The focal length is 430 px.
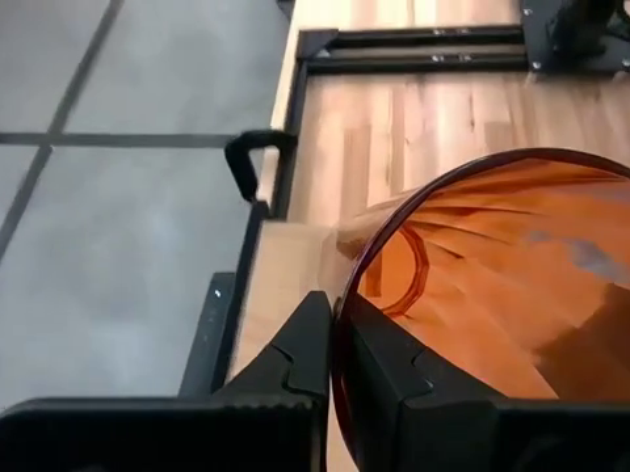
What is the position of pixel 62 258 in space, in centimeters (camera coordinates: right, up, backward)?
(-90.6, -8.3, -148.7)

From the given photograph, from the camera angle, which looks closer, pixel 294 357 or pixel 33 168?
pixel 294 357

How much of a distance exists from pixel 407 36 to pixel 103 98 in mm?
1658

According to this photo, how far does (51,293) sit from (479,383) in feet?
5.452

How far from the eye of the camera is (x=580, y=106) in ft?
1.793

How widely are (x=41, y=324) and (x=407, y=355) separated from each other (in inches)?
64.07

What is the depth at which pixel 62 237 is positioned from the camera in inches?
60.16

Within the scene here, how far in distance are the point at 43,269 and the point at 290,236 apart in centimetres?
147.8

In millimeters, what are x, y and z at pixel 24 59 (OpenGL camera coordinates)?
(-1428, 867, -2028)

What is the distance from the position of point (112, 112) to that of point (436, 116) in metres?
1.646

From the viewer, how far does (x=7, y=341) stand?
4.476 feet

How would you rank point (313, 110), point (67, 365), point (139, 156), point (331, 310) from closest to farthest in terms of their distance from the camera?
point (331, 310) → point (313, 110) → point (67, 365) → point (139, 156)

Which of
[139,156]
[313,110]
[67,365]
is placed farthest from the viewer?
[139,156]

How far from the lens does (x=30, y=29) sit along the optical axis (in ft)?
6.998

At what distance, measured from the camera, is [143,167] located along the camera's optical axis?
163.3 centimetres

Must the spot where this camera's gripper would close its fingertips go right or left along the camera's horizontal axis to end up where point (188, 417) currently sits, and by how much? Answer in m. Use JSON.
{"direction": "left", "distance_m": 0.017}

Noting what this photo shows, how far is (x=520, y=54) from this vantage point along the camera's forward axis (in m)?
0.576

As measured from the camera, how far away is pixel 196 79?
5.975 ft

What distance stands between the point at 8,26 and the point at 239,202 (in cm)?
178.5

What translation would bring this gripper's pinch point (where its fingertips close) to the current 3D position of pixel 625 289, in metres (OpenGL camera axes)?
(0.090, 0.003, -0.024)

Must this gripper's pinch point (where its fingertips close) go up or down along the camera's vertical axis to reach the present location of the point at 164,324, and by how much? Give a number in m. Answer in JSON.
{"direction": "down", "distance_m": 0.263}

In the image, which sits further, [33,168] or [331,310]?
[33,168]

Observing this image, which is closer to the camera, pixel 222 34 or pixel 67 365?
pixel 67 365

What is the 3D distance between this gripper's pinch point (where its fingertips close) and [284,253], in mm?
233

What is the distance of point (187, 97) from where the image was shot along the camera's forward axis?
5.830ft

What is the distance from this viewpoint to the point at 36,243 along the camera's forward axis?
1.529m

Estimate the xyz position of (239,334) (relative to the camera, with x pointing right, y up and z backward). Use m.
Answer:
(-0.057, -0.074, -0.317)
